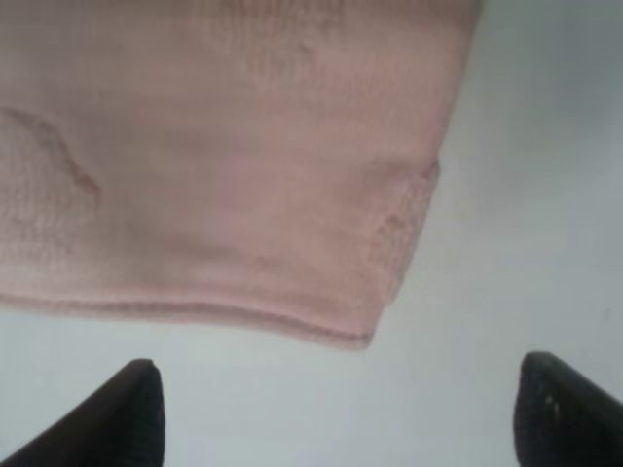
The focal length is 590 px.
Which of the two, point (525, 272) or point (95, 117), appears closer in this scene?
point (95, 117)

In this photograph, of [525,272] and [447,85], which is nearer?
[447,85]

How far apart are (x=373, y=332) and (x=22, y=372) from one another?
8.9 cm

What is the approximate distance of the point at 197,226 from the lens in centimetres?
13.0

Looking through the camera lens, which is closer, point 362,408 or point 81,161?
point 81,161

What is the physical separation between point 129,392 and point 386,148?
0.067 meters

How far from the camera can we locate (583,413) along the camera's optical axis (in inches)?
3.40

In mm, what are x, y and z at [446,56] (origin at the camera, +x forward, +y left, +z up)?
(112, -25, 33)

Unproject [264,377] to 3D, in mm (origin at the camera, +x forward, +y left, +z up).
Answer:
(159, 13, -39)

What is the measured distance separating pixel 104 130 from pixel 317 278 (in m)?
0.058

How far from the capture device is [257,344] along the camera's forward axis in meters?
0.151

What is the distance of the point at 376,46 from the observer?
4.33 inches

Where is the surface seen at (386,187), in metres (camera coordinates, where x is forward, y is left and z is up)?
(0.126, -0.016, 0.009)

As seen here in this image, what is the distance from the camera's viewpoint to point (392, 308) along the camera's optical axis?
15.0cm

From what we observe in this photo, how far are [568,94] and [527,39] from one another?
0.051ft

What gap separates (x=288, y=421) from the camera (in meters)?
0.170

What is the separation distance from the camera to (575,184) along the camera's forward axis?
0.132m

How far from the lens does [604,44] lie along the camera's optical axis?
115 mm

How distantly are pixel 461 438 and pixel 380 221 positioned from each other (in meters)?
0.090

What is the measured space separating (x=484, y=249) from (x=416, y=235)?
0.019 meters

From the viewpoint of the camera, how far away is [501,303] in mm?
152
